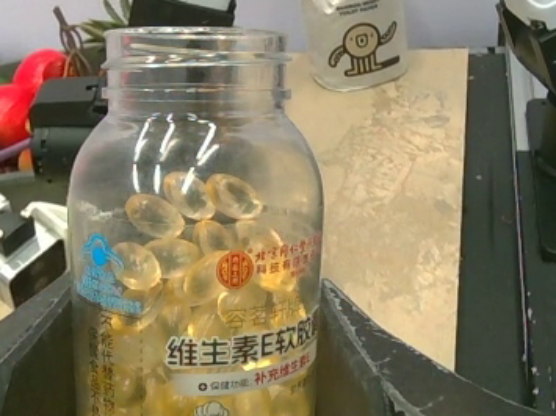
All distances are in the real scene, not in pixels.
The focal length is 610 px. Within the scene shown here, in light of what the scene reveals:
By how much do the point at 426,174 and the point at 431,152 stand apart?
0.107ft

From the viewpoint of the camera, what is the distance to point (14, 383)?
0.289 feet

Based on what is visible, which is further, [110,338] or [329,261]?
[329,261]

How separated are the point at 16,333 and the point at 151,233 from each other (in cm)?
2.8

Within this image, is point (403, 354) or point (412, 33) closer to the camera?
point (403, 354)

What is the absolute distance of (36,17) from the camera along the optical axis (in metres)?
0.86

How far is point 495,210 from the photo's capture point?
47.9 cm

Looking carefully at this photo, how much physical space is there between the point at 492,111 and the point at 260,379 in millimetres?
531

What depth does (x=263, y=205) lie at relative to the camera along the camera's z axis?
0.11 meters

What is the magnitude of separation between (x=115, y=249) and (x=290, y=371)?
40 millimetres

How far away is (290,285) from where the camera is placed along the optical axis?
11.3cm

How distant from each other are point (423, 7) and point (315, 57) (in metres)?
0.18

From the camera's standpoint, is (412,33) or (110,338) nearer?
(110,338)

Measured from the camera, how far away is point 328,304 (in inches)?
4.96

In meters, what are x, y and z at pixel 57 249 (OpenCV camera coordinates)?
(-0.127, 0.024, 0.342)

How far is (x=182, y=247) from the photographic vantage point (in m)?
0.10

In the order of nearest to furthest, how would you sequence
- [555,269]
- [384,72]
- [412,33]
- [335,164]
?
[555,269] < [335,164] < [384,72] < [412,33]

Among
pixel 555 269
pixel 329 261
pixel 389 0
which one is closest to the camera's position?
pixel 555 269

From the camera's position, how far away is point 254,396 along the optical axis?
11.2cm

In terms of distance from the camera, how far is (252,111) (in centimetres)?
11.1

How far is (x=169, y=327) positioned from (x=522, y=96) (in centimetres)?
55.5

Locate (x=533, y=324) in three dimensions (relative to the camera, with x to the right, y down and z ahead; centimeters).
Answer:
(15.2, 7.0, 37.7)

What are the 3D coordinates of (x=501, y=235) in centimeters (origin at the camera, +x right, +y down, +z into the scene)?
(16.2, 2.0, 45.5)
